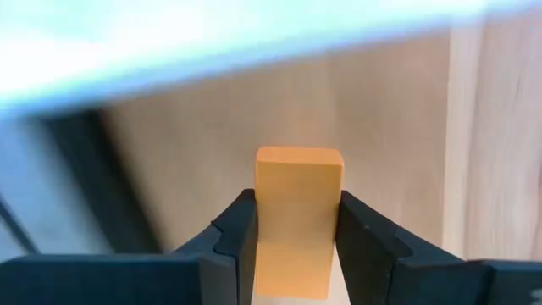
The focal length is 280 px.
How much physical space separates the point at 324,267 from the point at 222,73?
0.09 metres

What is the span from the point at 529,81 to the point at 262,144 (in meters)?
0.11

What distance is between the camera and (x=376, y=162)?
0.13 meters

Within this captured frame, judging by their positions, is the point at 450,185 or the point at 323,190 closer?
the point at 323,190

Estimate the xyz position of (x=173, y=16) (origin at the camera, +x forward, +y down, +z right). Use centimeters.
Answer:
(10.6, -5.4, -3.9)

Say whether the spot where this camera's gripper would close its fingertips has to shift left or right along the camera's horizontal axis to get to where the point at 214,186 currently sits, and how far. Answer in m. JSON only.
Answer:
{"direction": "left", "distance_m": 0.040}

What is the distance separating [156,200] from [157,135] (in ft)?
0.12

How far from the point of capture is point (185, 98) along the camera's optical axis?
121 mm

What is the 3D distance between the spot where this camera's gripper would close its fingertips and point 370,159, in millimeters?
42

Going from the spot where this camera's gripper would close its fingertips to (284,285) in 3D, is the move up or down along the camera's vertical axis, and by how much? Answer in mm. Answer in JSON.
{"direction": "down", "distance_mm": 29}

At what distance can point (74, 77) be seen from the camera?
0.391ft

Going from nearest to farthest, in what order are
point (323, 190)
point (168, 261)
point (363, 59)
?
point (168, 261) < point (323, 190) < point (363, 59)

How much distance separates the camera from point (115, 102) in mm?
124

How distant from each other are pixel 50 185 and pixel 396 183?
0.17 m

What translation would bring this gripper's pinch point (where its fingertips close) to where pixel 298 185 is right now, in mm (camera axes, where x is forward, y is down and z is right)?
(-21, -10, -2)

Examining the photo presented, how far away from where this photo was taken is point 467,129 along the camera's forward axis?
11.8cm

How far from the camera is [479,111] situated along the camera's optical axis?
0.11 m

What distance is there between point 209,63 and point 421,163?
0.10 m

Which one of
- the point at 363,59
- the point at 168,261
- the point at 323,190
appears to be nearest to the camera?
the point at 168,261

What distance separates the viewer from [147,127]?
12.8 centimetres

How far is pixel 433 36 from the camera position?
10.5 cm

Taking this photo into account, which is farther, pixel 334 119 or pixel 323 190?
pixel 334 119

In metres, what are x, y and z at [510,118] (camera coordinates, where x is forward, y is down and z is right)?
(0.115, -0.016, 0.100)

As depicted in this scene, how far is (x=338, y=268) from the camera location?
0.15 m

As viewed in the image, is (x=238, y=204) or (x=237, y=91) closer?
(x=238, y=204)

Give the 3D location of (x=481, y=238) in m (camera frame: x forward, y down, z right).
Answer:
(0.140, 0.043, 0.107)

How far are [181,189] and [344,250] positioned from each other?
0.286 ft
